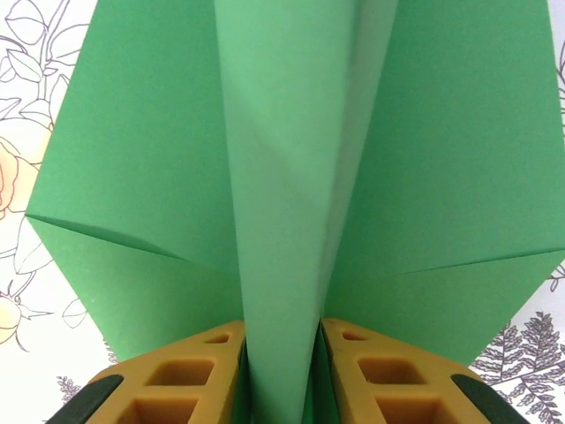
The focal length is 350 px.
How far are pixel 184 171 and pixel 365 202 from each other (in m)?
0.043

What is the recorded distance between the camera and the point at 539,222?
86mm

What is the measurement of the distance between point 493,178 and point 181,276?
0.260 ft

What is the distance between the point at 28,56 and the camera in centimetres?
8.2

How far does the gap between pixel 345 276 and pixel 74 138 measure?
0.072 m

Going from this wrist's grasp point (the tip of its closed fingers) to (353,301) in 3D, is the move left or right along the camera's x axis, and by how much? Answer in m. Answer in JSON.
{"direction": "right", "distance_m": 0.017}

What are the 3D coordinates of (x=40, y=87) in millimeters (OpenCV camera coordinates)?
(-59, -30, 83)

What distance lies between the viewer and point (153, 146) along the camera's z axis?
79mm

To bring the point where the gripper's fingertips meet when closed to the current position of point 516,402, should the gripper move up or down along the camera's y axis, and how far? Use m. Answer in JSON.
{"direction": "down", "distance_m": 0.019}

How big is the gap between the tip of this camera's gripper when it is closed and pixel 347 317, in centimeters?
1.9

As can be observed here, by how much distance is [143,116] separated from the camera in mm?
78

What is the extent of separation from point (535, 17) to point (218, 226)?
8.7cm

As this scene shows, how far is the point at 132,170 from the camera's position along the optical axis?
7.9 cm

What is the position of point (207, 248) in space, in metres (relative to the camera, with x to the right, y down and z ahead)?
(-0.018, 0.009, 0.083)

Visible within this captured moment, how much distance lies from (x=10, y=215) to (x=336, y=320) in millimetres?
89

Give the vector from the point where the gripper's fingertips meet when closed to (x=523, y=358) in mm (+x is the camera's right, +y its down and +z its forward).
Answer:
(65, 6, 0)

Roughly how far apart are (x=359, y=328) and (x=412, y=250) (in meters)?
0.023

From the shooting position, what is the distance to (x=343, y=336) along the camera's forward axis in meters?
0.082

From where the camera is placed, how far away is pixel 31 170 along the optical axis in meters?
0.087

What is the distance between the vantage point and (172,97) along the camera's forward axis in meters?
0.078

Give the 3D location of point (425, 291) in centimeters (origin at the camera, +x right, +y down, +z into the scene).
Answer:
(3.5, 1.9, 8.5)

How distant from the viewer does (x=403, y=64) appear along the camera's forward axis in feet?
0.258
